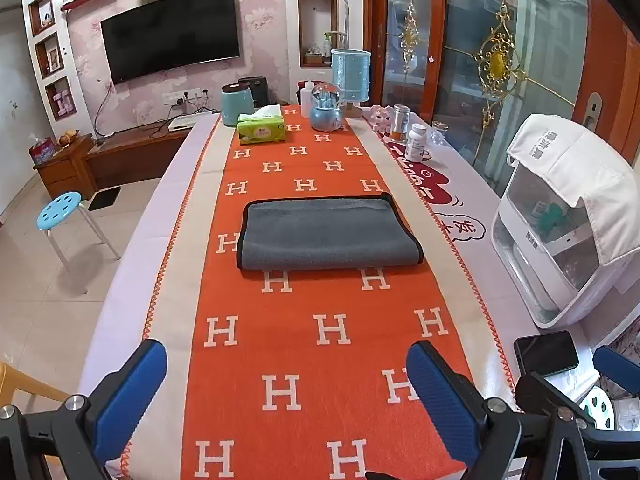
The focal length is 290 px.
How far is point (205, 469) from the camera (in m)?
0.25
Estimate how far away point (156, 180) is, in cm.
213.8
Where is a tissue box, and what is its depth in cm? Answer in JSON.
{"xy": [262, 127], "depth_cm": 73.9}
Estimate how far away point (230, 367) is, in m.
0.34
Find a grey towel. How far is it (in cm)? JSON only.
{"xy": [291, 234], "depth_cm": 48.8}
